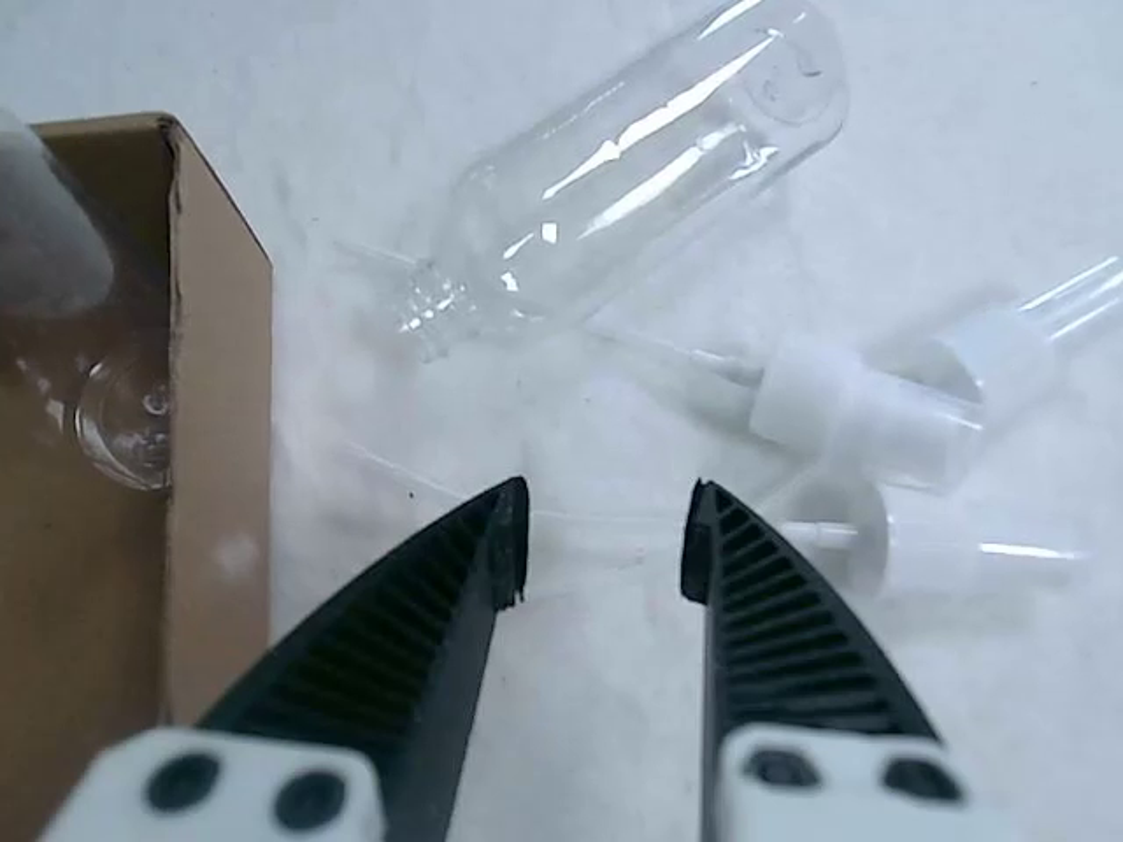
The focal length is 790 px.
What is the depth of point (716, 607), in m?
0.106
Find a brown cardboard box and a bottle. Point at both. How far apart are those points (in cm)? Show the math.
Brown cardboard box: pixel (134, 595), depth ~ 17.2 cm
Bottle: pixel (739, 95), depth ~ 21.4 cm
Offset across the image ~ 18.7 cm
Depth offset = 21.4 - 17.2 = 4.2 cm
Distance = sqrt(offset across the image**2 + depth offset**2) = sqrt(18.7**2 + 4.2**2) = 19.2 cm
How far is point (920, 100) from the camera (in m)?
0.212
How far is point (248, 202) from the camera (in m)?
0.211
